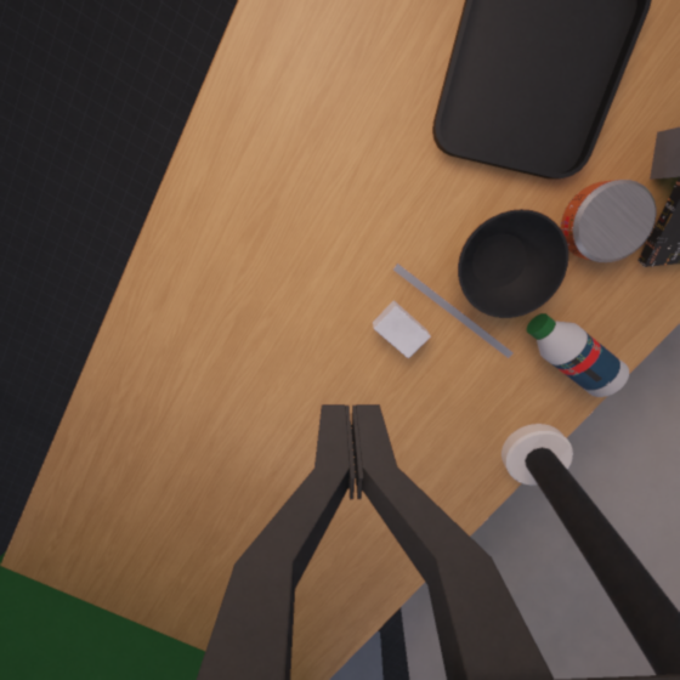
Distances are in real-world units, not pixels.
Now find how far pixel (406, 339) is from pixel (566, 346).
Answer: 7.1 inches
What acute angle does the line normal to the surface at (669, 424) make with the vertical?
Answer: 90°
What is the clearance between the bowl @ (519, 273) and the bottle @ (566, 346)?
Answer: 0.9 inches
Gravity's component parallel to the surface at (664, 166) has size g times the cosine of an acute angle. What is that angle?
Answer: 0°
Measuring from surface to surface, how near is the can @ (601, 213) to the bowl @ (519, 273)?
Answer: 0.7 inches
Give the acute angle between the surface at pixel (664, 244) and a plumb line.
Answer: 66°
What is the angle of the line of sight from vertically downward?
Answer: 20°
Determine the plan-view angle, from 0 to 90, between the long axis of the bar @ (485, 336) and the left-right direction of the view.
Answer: 36°
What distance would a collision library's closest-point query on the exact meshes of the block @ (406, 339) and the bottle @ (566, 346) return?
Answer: 4.5 inches
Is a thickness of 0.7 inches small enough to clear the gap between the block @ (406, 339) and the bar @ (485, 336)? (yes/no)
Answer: Yes
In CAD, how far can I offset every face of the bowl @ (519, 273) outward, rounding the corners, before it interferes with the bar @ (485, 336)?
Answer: 1.1 inches
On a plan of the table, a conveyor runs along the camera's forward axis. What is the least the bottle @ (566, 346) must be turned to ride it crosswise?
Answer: 36°
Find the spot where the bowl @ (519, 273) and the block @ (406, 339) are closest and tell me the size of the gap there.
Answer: 2.4 inches
